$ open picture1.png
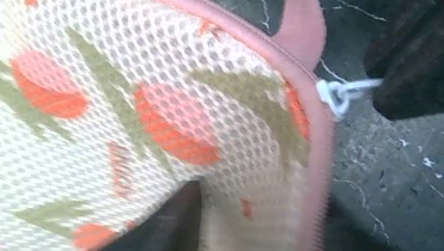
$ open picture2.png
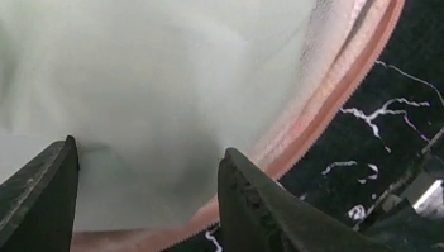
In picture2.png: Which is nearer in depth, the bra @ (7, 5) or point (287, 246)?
point (287, 246)
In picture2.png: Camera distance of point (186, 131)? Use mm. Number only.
148
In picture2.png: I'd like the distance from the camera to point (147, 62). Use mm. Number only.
140
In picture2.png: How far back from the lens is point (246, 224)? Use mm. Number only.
105
